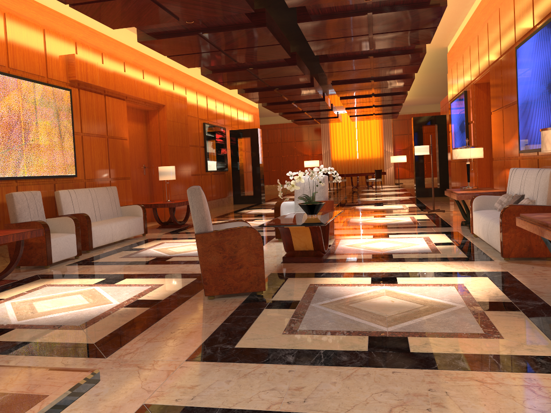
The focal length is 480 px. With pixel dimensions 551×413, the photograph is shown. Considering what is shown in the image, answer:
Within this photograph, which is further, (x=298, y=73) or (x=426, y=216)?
(x=298, y=73)

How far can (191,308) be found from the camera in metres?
3.82

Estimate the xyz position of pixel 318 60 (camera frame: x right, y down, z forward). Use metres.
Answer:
(1.23, -3.65, 13.70)

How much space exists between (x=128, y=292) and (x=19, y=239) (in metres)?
1.64

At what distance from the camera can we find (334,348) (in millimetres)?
2819

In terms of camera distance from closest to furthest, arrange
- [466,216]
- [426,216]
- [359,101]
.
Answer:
[466,216], [426,216], [359,101]

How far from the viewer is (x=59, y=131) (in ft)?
24.7

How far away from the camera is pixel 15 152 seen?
659 centimetres

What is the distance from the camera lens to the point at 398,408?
2.09 metres

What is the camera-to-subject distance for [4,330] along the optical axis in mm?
3483

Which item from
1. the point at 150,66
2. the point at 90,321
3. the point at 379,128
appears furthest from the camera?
the point at 379,128

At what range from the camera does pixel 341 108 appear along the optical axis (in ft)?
82.8

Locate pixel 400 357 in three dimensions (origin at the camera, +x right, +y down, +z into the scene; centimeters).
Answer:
(69, 94, 264)

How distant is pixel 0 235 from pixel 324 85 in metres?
14.3

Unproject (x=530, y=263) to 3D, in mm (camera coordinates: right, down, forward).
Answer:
(2557, 767, 4786)

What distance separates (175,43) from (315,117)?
43.2 ft

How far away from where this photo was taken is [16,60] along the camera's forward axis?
6.76 m

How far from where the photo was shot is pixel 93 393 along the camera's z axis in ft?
7.83

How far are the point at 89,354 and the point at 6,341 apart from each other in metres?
0.76

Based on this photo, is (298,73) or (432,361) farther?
(298,73)

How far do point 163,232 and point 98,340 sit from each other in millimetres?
6068

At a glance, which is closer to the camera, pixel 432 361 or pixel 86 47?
pixel 432 361

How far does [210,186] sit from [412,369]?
12220 mm
